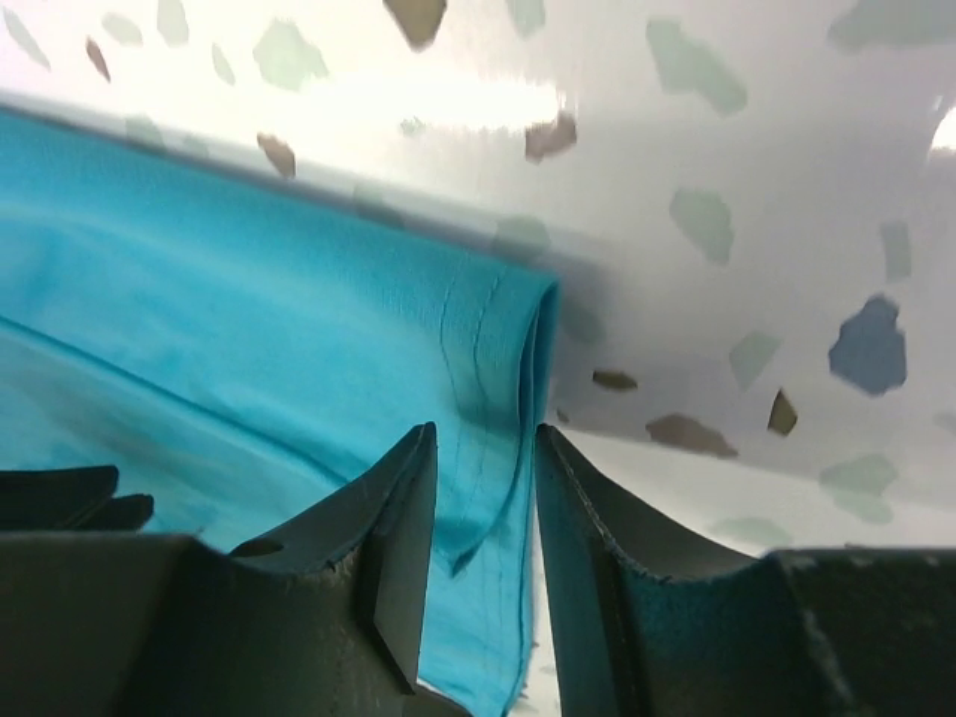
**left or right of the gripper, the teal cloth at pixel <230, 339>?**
Left.

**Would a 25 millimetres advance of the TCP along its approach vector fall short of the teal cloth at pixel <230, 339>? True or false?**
True.

